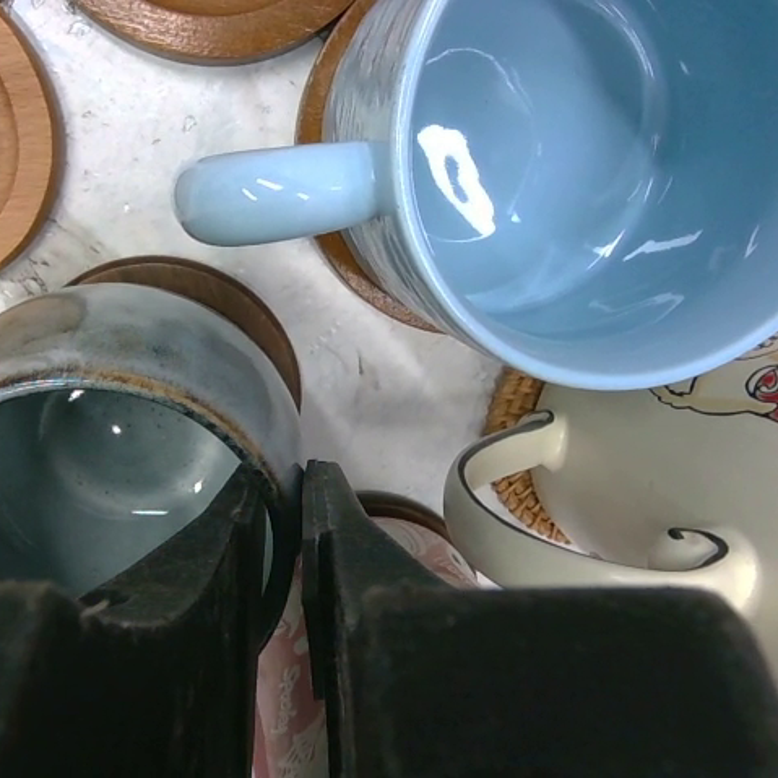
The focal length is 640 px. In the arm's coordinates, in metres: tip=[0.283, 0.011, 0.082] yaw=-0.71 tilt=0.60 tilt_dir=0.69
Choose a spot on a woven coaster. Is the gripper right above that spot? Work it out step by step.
Woven coaster: at (517, 390)
Where the gripper would land: (270, 394)
Error right in the image ≈ 0.084 m
Error up in the image ≈ -0.002 m
Image right, in the arm's axes = (cos(yaw), sin(yaw)) = (cos(-0.71), sin(-0.71)) = (0.758, -0.652)
Image up, in the arm's axes = (-sin(yaw), cos(yaw)) = (0.652, 0.758)
Move = error right × image right + error up × image up = 0.084 × (0.758, -0.652) + (-0.002) × (0.652, 0.758) = (0.062, -0.056) m
Goal = tip + move = (0.283, 0.011) + (0.062, -0.056) = (0.345, -0.045) m
Length of the move = √(0.062² + (-0.056)²) = 0.084 m
Lined up (within 0.02 m)? 0.084 ≥ 0.02, so no
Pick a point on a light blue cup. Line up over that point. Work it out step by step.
Light blue cup: at (585, 182)
Where the gripper would land: (270, 394)
Error right in the image ≈ 0.093 m
Error up in the image ≈ 0.065 m
Image right, in the arm's axes = (cos(yaw), sin(yaw)) = (cos(-0.71), sin(-0.71)) = (0.758, -0.652)
Image up, in the arm's axes = (-sin(yaw), cos(yaw)) = (0.652, 0.758)
Move = error right × image right + error up × image up = 0.093 × (0.758, -0.652) + 0.065 × (0.652, 0.758) = (0.113, -0.011) m
Goal = tip + move = (0.283, 0.011) + (0.113, -0.011) = (0.396, 0.000) m
Length of the move = √(0.113² + (-0.011)²) = 0.114 m
Lined up to begin with (within 0.02 m)? 0.114 ≥ 0.02, so no
